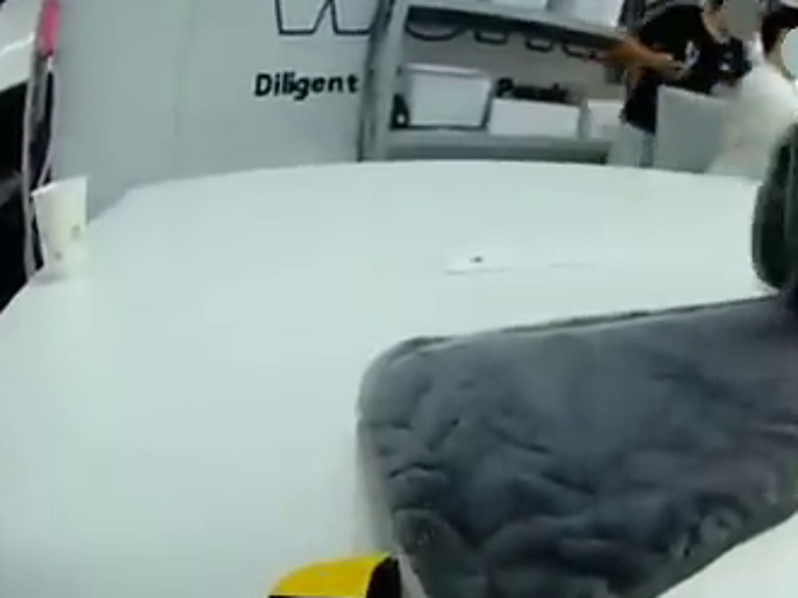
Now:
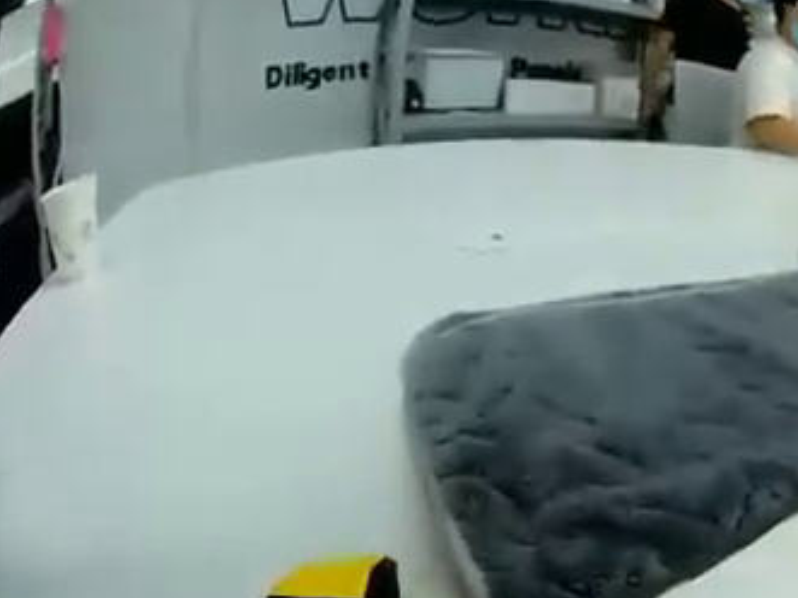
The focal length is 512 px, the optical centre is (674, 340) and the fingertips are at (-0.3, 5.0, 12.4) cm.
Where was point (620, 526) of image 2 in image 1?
[568, 557]
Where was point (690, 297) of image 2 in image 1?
[645, 325]
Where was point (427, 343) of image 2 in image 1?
[382, 371]
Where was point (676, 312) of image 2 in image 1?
[630, 340]
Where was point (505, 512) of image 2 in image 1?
[454, 544]
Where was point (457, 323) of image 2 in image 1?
[413, 349]
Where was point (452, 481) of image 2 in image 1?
[402, 513]
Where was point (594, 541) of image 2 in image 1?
[542, 572]
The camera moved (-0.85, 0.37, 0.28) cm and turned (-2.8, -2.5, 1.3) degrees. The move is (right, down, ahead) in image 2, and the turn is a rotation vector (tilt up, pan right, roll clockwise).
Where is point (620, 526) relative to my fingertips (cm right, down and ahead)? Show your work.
In image 1: (568, 557)
Lens distortion: too large to triangulate
Depth by eye ≈ 14.5 cm
Right of the camera ≈ -1.6 cm
Down from the camera ≈ 5.6 cm
From the fingertips = (right, down, depth) - fingertips = (-1.6, 5.6, 14.5) - (-0.3, 5.0, 12.4) = (-1.3, 0.6, 2.1) cm
Would closing now pinch that exact spot? no
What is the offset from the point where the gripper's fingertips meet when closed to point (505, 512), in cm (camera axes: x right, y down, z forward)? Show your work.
In image 1: (454, 544)
Lens distortion: too large to triangulate
Depth by eye ≈ 13.9 cm
Right of the camera ≈ -5.0 cm
Down from the camera ≈ 5.1 cm
From the fingertips = (right, down, depth) - fingertips = (-5.0, 5.1, 13.9) - (-0.3, 5.0, 12.4) = (-4.7, 0.1, 1.5) cm
Would closing now pinch that exact spot? maybe
